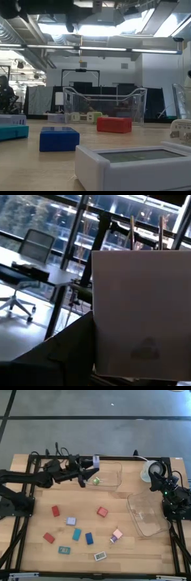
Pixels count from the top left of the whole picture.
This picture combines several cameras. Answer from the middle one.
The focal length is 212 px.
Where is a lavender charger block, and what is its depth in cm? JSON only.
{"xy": [147, 311], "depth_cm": 8.8}
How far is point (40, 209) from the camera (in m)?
3.424
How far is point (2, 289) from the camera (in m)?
3.297
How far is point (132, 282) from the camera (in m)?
0.088
